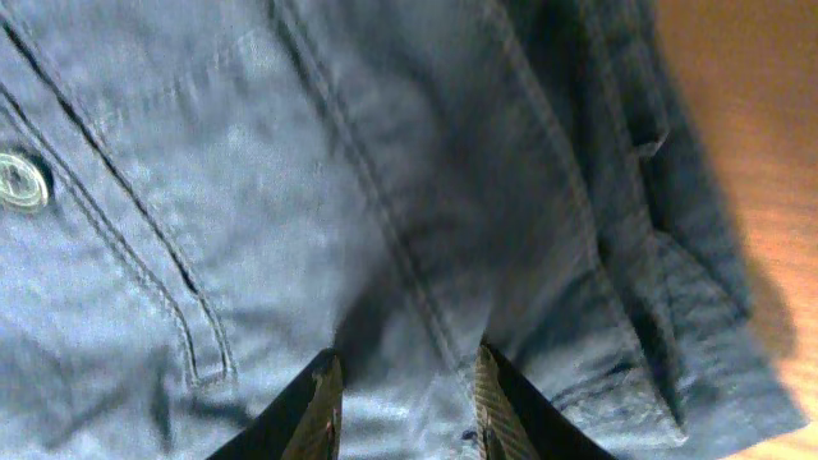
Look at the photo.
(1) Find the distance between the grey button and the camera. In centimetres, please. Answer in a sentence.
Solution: The picture puts the grey button at a depth of 11.0cm.
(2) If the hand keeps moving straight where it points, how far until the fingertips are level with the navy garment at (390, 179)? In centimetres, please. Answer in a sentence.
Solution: The forward offset of the navy garment from the gripper's fingertips along the gripper's axis is 2.6cm.
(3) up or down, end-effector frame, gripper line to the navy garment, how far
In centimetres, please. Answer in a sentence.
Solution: According to the wrist camera, the navy garment sits relative to the claw's center line at 4.0cm up.
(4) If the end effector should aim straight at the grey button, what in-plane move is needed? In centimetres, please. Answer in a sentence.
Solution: To center the grey button on the tool axis, the gripper moves 10.2cm to the left and 3.8cm up.
